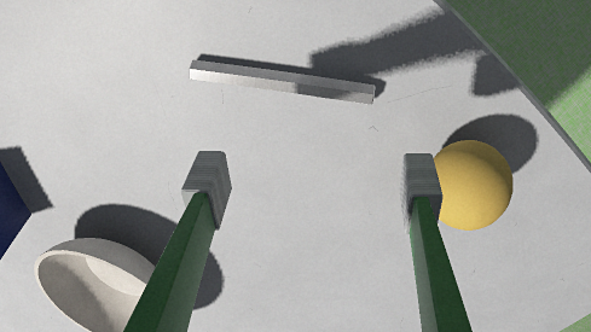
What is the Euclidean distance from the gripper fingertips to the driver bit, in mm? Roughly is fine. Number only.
47
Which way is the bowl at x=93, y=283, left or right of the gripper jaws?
left
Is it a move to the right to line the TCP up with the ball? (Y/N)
Y.
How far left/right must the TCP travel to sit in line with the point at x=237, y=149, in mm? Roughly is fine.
41 left
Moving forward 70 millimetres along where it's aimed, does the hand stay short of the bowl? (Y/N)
N.
